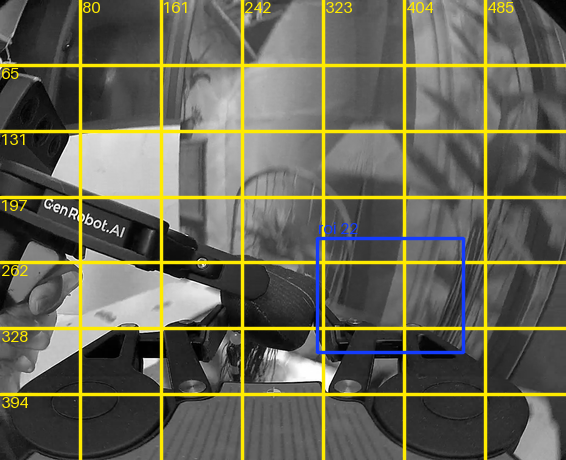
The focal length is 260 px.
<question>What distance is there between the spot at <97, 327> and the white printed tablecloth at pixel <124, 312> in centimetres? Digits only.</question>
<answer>8.0</answer>
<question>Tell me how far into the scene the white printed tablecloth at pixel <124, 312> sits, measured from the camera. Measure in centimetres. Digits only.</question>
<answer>54.4</answer>
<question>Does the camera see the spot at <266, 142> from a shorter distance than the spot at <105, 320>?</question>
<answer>No.</answer>
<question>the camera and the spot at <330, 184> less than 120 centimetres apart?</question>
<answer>Yes.</answer>
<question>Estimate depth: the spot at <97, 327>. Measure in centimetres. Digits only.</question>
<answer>47.7</answer>
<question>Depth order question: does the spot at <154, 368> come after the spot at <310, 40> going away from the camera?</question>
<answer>No.</answer>
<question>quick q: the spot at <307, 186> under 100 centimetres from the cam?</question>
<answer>Yes.</answer>
